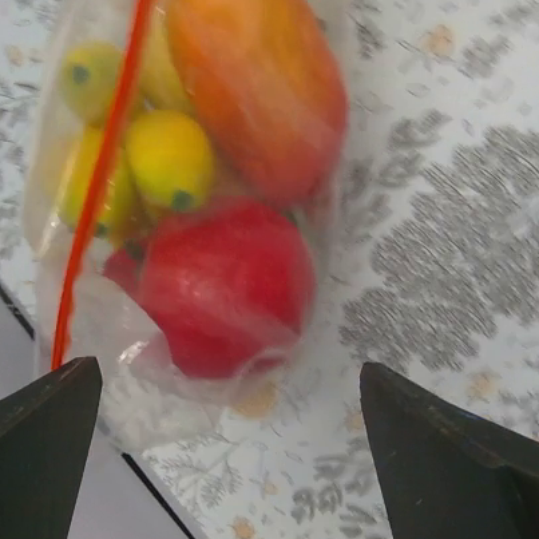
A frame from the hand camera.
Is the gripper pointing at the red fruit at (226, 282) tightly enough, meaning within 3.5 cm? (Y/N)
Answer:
Y.
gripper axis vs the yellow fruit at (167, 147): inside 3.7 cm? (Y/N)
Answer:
Y.
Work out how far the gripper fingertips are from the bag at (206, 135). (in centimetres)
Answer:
approx 10.5 cm
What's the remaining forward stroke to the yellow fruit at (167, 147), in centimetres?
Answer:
It's 9.7 cm.
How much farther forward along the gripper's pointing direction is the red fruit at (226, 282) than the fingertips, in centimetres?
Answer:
5.5 cm forward.
